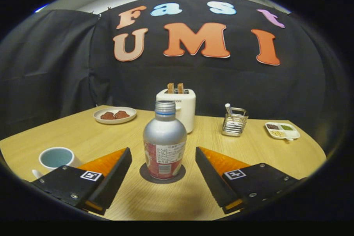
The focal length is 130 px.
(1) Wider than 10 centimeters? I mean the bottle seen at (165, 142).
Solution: nope
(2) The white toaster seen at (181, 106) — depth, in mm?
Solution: 402 millimeters
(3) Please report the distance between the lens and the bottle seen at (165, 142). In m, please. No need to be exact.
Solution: 0.18 meters
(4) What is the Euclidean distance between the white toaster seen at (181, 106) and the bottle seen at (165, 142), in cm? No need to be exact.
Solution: 24 centimeters
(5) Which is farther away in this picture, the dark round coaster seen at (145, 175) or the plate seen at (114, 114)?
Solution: the plate
